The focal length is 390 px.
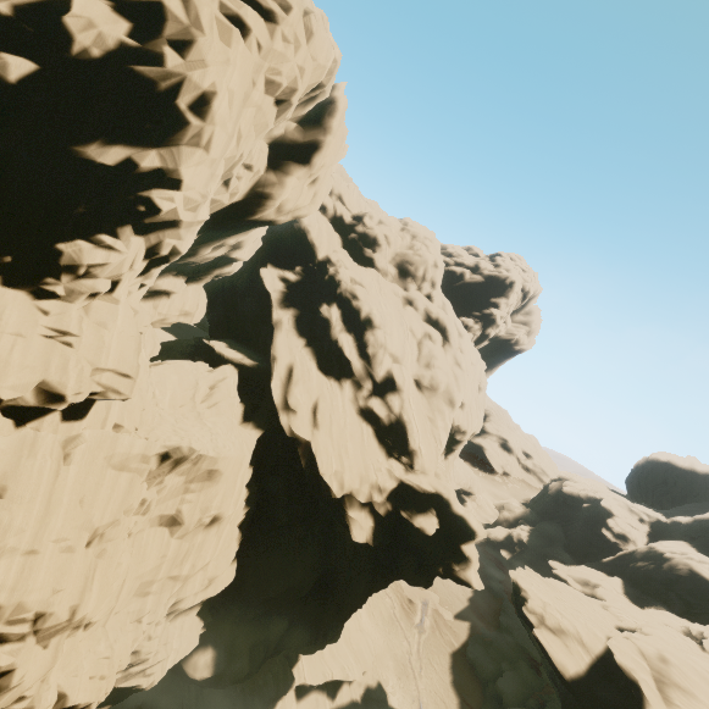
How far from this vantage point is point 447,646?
1816 inches

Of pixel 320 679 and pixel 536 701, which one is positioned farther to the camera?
pixel 536 701

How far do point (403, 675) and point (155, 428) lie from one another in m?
40.5

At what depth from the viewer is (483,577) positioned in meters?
58.5

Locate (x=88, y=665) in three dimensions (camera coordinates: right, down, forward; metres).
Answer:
(-10.83, 12.73, 15.85)

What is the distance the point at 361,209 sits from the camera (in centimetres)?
4914

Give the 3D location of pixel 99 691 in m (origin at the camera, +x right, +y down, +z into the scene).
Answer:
(-10.41, 13.80, 15.84)

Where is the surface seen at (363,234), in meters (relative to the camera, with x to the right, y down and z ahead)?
(1.05, -13.36, 44.43)

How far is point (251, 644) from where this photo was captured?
2500 cm

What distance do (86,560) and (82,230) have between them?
1207 cm

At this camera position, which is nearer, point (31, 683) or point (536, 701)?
point (31, 683)

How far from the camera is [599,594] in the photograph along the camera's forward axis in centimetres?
4426

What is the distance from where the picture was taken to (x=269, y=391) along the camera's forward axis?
3113 cm

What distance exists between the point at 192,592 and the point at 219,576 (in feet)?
5.42

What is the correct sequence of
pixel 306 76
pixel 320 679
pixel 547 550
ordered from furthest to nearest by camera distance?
1. pixel 547 550
2. pixel 320 679
3. pixel 306 76

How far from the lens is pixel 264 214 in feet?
72.1

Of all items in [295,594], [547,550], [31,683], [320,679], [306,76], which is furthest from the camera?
[547,550]

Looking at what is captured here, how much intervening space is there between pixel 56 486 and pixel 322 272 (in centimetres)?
2928

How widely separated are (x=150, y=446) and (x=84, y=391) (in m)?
3.29

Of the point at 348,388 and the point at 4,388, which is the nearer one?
the point at 4,388

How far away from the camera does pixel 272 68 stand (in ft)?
55.6

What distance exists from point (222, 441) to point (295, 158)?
1639 centimetres

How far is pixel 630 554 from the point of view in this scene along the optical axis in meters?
52.1
